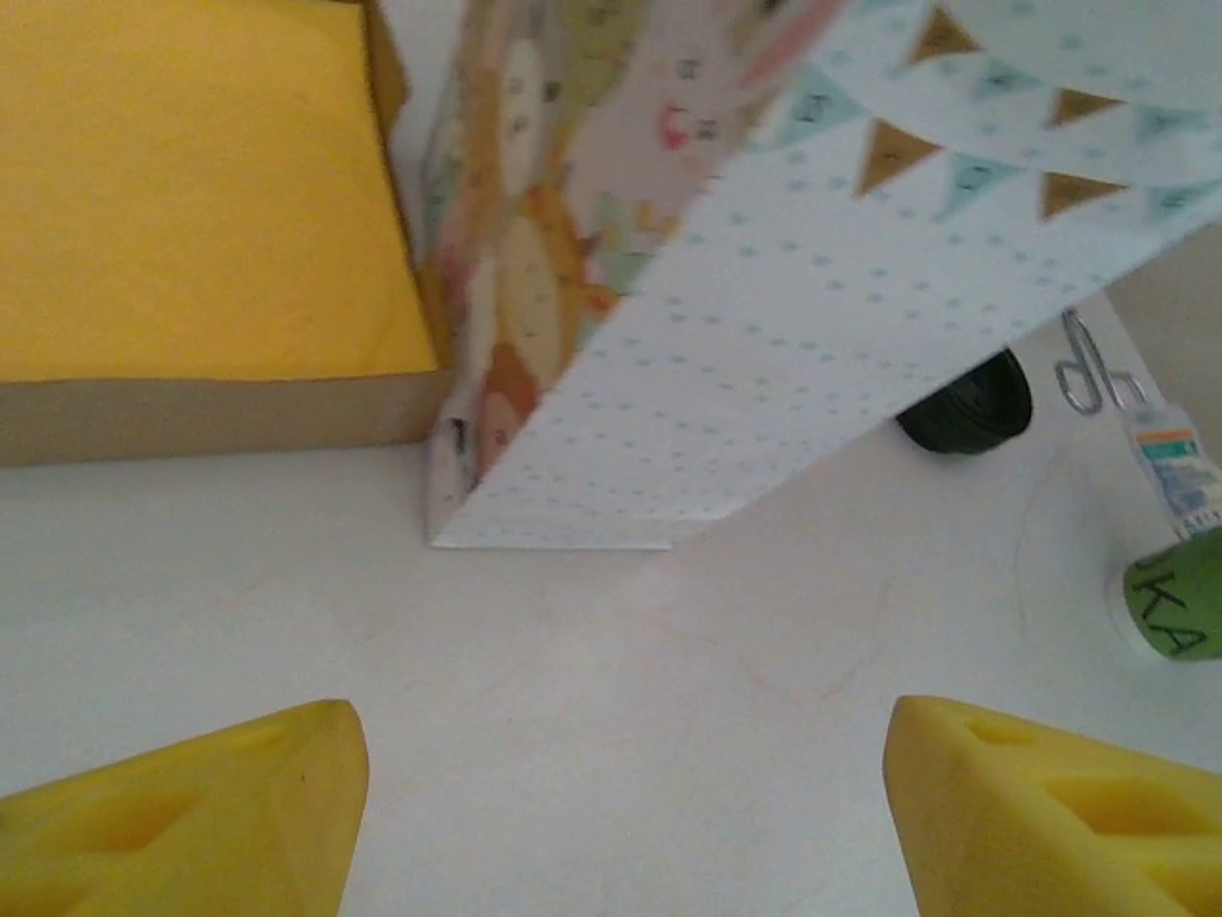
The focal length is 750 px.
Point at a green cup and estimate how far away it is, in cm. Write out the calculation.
Pixel: (1169, 593)
Edge pixels: (1165, 551), (1165, 658)
Size in pixels = 658 - 551 = 107 px
Physical size ≈ 6.5 cm
Distance from the camera = focal length · physical size / size in pixels = 750 · 6.5 / 107 = 45.6 cm
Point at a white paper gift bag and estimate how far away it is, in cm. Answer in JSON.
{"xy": [676, 335], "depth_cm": 18.4}
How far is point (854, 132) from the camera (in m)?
0.133
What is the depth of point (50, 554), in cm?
24.1
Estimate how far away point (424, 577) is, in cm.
29.2
